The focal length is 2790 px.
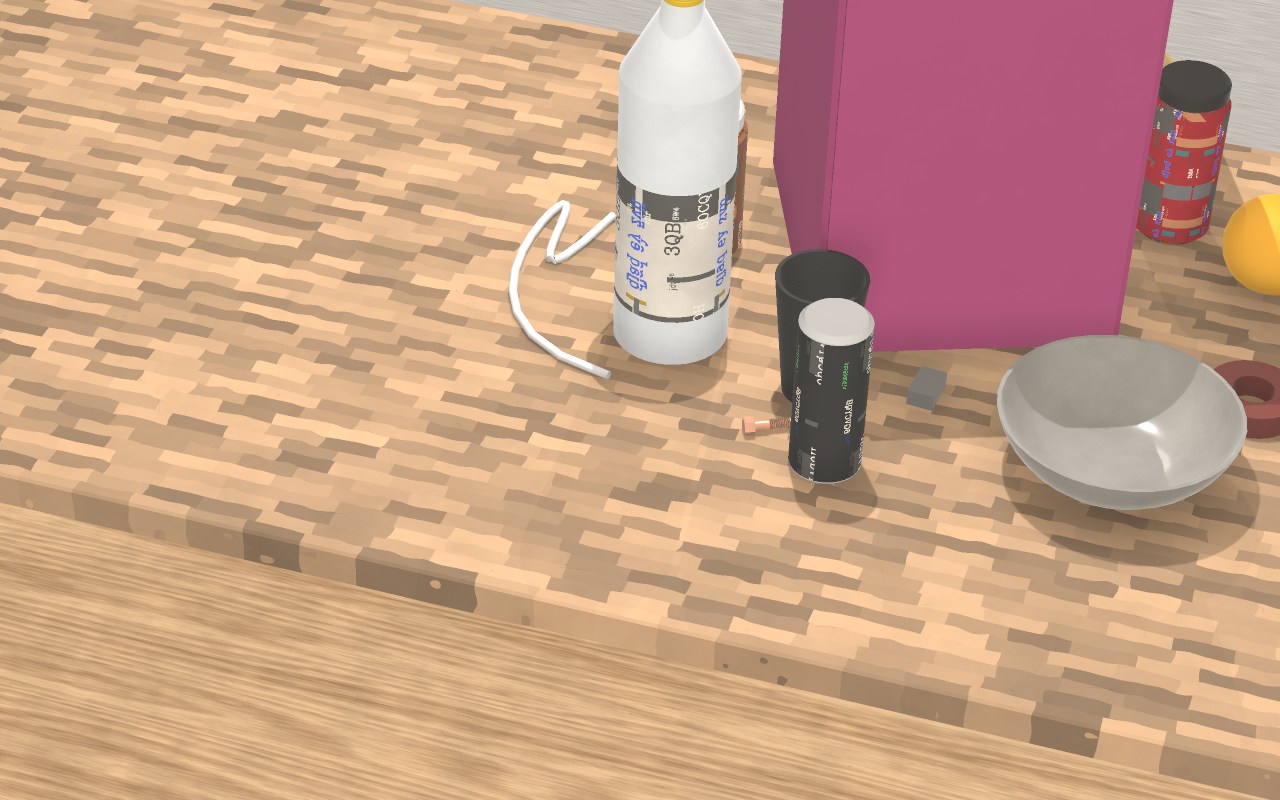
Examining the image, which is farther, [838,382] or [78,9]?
[78,9]

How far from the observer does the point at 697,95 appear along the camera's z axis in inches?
77.56

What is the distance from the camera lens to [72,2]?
250.4cm

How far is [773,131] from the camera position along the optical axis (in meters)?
2.37

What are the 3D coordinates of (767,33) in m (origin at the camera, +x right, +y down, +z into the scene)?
(0.127, -0.364, 2.775)

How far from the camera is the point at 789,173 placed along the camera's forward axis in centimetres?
222.9

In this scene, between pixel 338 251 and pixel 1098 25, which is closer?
pixel 1098 25

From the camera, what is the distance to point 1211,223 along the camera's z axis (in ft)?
7.47

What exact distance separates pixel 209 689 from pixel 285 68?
36.82 inches

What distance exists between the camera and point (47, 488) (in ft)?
6.54

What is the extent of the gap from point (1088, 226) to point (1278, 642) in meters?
0.36

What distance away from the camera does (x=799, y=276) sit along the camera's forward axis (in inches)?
81.26

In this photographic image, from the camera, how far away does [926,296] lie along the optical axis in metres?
2.10

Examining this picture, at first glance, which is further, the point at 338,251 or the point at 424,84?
the point at 424,84

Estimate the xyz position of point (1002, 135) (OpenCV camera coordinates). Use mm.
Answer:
(262, -191, 2018)

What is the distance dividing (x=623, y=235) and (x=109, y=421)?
402 millimetres

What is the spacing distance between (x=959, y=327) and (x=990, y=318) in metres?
0.02

